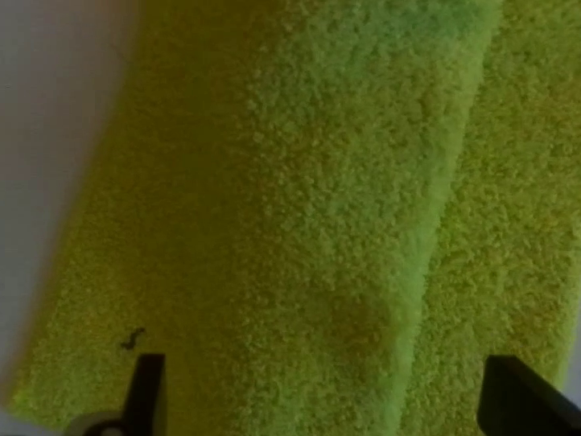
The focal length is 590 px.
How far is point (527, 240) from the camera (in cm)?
18.3
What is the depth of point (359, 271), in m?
0.179
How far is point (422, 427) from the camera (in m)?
0.196
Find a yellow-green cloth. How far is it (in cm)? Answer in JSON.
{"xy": [330, 224], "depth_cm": 17.6}
